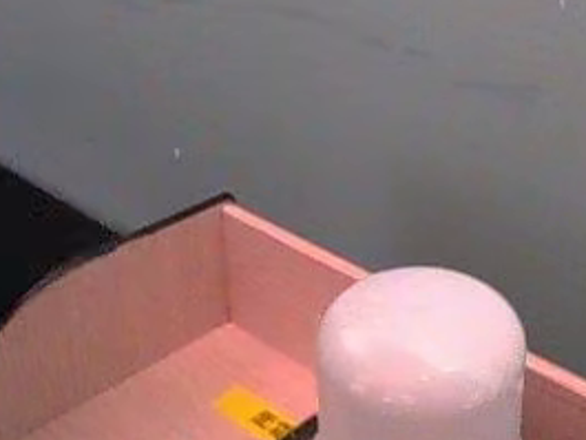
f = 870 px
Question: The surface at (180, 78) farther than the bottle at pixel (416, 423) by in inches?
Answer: 14.1 in

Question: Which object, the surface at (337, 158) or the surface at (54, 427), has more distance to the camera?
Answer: the surface at (337, 158)

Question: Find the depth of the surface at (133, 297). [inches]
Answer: 12.6 in

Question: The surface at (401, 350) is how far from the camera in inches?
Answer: 5.1 in

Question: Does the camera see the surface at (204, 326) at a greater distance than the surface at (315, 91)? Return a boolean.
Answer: false

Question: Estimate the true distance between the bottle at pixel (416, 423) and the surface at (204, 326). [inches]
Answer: 9.0 in

